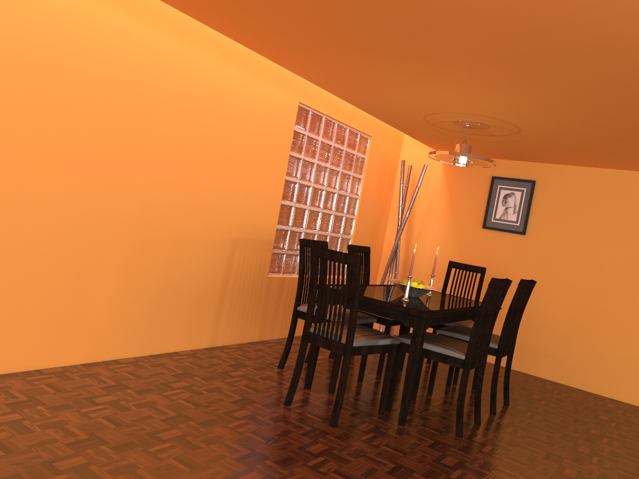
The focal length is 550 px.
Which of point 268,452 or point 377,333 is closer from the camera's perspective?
point 268,452

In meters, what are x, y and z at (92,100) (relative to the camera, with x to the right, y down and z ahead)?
(-1.07, -0.65, 2.60)

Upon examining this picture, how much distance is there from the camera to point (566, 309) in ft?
14.3

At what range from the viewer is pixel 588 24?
1813mm

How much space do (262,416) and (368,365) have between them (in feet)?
4.73

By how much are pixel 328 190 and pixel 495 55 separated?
2.25 metres

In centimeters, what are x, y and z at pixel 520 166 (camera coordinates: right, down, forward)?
(168, -62, 464)

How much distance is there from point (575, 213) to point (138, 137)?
3348 mm

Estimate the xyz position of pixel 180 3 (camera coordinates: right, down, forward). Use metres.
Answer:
(-0.58, -0.99, 2.31)

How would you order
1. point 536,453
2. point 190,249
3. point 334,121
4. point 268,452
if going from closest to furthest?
point 268,452 → point 536,453 → point 190,249 → point 334,121

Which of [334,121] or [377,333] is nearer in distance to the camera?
[377,333]

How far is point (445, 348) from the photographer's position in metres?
2.79

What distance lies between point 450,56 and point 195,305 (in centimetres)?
204

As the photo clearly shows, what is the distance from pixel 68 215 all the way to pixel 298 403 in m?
1.44

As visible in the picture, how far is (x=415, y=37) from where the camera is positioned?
7.25 feet

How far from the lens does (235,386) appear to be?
2.87 meters

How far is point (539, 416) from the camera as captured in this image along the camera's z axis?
333 cm

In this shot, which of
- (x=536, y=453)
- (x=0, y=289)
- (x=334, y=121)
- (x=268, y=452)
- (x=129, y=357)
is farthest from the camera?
(x=334, y=121)

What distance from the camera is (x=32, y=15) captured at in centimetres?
231

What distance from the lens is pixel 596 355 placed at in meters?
4.23

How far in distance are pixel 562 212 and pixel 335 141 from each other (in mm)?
1907

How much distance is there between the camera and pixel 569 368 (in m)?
4.33
